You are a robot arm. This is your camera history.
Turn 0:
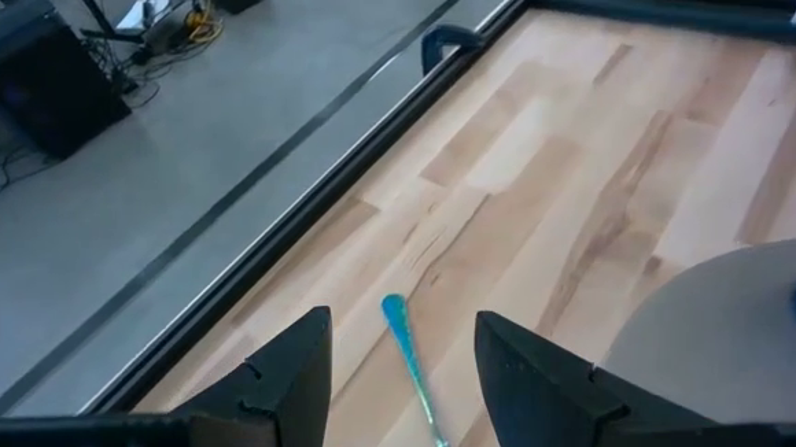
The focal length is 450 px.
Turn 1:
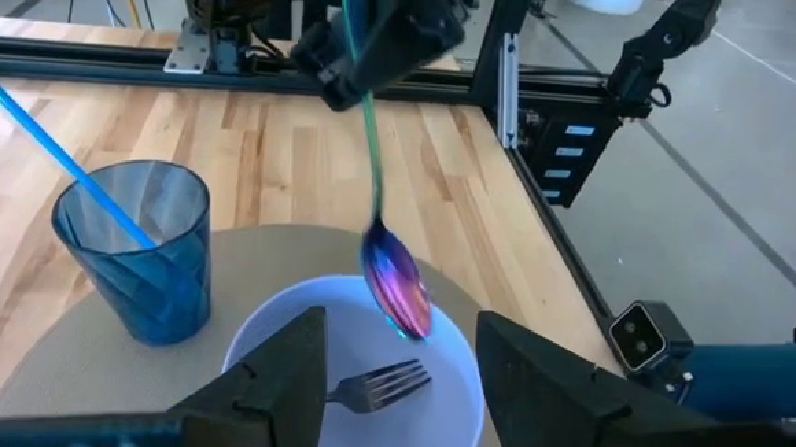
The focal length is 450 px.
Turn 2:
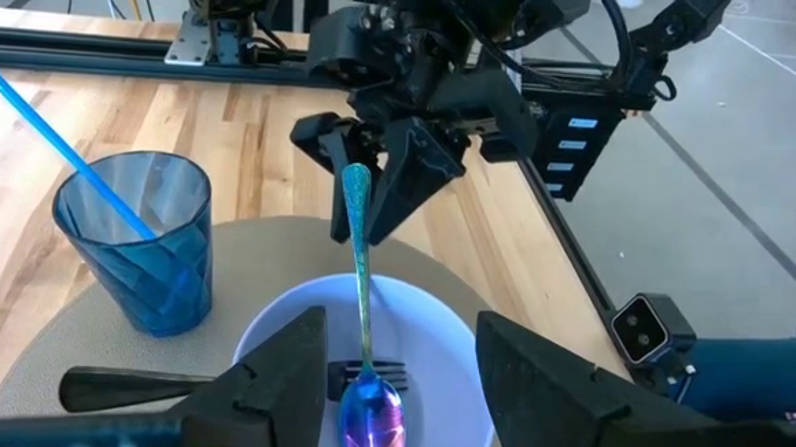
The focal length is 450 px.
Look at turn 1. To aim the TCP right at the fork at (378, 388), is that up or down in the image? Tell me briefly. Down.
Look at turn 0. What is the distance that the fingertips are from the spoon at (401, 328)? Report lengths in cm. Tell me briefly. Looks like 24.8 cm.
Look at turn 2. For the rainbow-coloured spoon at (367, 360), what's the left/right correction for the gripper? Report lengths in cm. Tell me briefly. Roughly 1.1 cm left.
